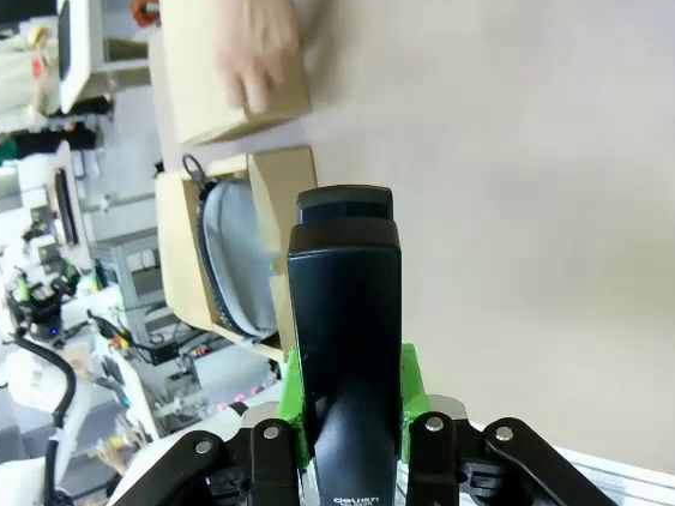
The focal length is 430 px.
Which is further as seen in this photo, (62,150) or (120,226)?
(120,226)

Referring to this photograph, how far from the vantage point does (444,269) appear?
1.314 feet

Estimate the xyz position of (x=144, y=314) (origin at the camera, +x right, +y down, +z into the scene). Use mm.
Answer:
(-1000, 316, 2098)

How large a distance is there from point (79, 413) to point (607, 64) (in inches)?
36.99

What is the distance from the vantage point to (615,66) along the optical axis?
242mm

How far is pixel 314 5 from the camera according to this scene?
434mm

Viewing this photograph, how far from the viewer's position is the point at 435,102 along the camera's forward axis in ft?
1.187

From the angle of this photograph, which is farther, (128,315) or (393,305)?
(128,315)

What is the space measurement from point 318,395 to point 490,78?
30.0 centimetres

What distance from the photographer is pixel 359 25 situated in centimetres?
39.9

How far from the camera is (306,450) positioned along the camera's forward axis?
0.379 feet

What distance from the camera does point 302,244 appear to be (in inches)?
4.15

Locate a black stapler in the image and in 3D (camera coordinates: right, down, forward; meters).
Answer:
(347, 319), at (0.002, 0.016, 0.106)

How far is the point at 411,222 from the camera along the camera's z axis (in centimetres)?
41.7

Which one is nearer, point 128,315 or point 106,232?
point 128,315

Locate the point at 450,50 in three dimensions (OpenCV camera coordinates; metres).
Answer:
(0.096, -0.172, 0.337)

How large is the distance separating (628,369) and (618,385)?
0.057 ft

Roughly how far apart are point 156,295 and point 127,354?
1.368 ft
